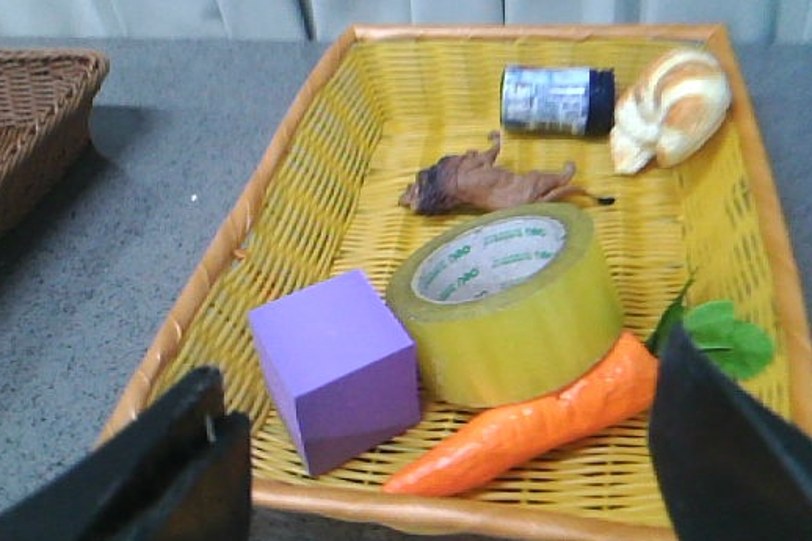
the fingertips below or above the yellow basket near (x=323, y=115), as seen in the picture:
Below.
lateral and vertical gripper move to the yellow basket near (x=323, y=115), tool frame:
Left 8 centimeters, down 6 centimeters.
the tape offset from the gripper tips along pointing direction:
20 centimeters.
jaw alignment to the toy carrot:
Right 4 centimeters, down 14 centimeters.
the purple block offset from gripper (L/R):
Left 4 centimeters.
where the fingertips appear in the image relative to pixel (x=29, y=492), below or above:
Above.
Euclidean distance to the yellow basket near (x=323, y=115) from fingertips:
43 centimeters.
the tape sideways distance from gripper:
Right 3 centimeters.
